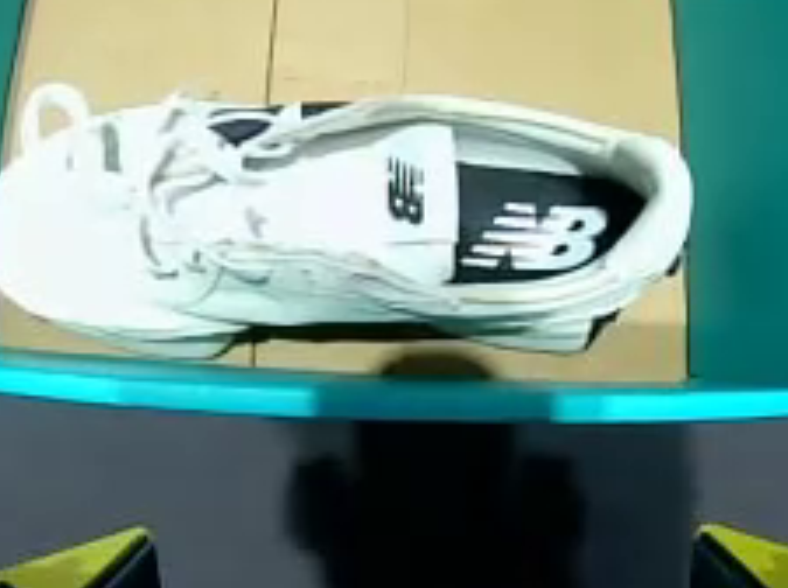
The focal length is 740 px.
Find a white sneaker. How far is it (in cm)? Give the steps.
Position in the image: (180, 225)
Opposite edges: (331, 322), (338, 105)
Apparent size = √((338 − 331)² + (322 − 105)²) = 217 px
Actual size ≈ 7.5 cm
Distance = focal length × actual size / apparent size = 740 × 7.5 / 217 = 25.6 cm
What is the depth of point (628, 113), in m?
0.365
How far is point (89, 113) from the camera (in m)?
0.339
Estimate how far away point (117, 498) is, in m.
0.330
